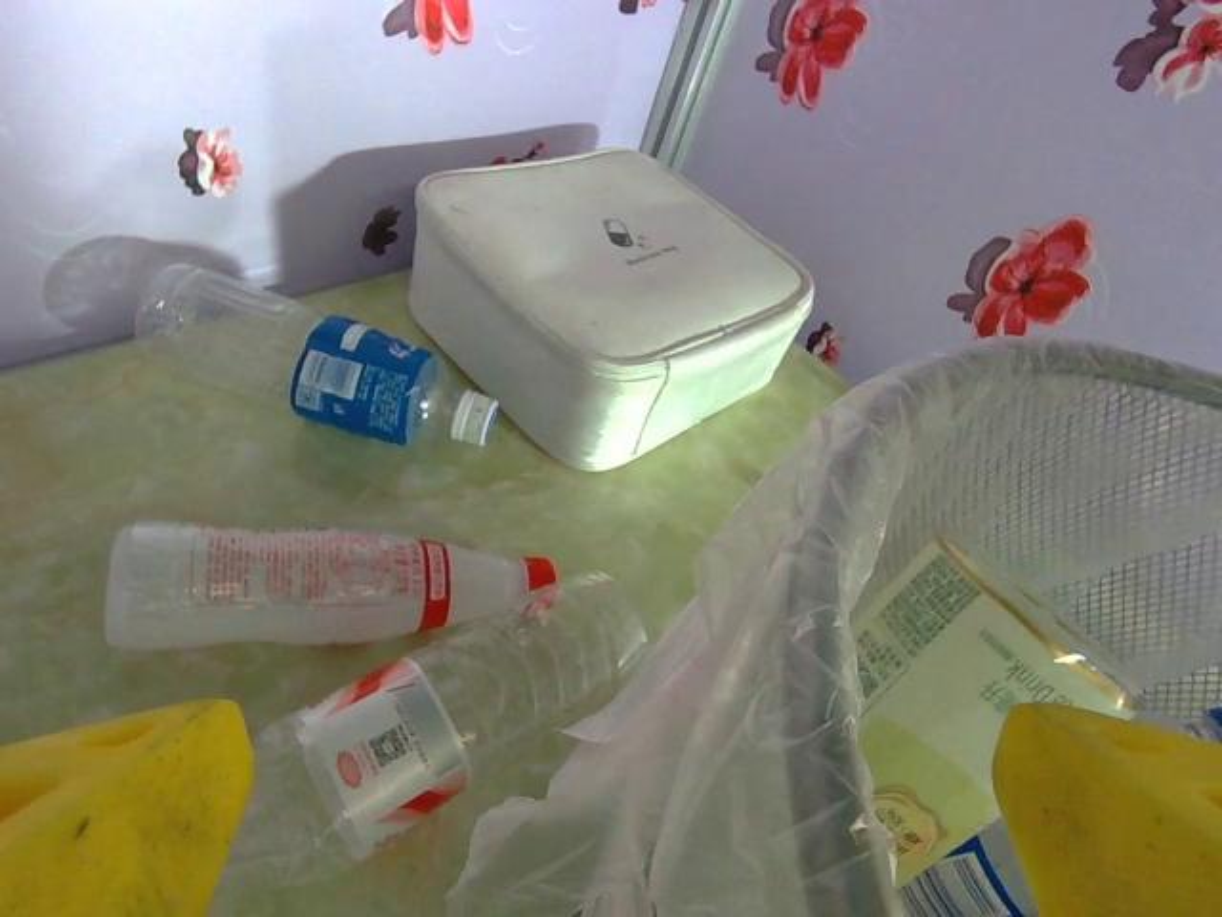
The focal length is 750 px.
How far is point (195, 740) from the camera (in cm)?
8.3
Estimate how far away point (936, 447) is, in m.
0.184
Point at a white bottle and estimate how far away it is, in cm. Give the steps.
Location: (188, 583)
Edge pixels: (109, 585), (547, 585)
Apparent span = 547 − 109 = 438 px
True span ≈ 19.6 cm
Depth = focal length × true span ÷ apparent span = 750 × 19.6 ÷ 438 = 33.6 cm
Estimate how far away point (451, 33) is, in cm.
51.8
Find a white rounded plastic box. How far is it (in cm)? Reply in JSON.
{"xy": [596, 291], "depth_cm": 48.7}
